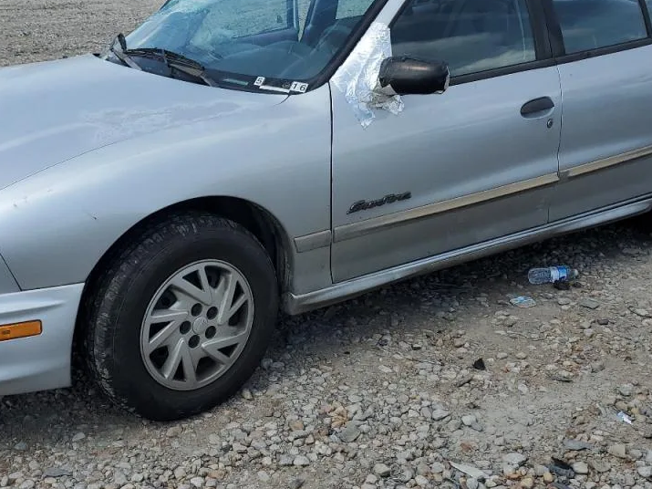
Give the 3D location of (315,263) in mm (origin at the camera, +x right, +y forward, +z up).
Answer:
(-40, 3453, -66)

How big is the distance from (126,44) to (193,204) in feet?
4.35

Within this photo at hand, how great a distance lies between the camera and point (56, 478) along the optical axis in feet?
9.78

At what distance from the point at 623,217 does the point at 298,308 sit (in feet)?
6.10

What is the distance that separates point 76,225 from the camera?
2.84 metres

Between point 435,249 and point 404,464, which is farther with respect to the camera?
point 435,249

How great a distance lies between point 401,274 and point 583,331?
84 centimetres

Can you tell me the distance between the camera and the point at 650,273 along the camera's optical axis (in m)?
4.59

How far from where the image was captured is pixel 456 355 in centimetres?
377

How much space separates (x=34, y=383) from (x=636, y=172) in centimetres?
293

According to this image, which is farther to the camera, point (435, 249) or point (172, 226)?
point (435, 249)

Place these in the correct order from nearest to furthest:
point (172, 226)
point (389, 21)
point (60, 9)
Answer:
point (172, 226) < point (389, 21) < point (60, 9)

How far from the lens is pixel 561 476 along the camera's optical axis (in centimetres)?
304

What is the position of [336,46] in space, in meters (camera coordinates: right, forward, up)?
(0.04, 3.55, 0.75)

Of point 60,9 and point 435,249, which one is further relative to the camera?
point 60,9

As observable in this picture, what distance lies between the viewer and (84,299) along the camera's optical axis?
118 inches

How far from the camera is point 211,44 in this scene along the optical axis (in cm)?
386

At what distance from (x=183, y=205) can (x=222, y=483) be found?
88cm

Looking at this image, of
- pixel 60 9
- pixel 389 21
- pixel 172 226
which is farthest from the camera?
pixel 60 9

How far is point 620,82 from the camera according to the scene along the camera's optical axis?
14.0 ft

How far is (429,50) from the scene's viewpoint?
146 inches

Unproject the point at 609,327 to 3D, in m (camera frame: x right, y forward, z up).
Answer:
(1.17, 4.04, -0.34)

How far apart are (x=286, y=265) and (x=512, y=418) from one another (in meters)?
0.94
